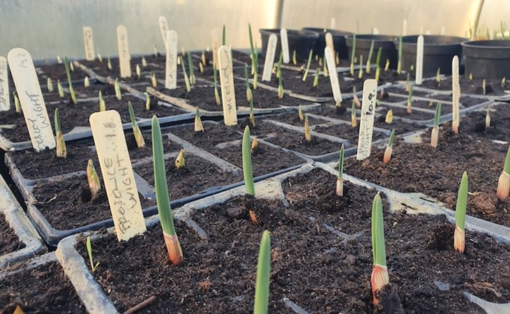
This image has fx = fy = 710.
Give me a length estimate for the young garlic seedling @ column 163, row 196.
0.093 m

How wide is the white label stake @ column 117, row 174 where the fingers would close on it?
0.019 m

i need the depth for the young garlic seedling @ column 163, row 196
0.436 m

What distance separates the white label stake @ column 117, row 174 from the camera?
0.459 m

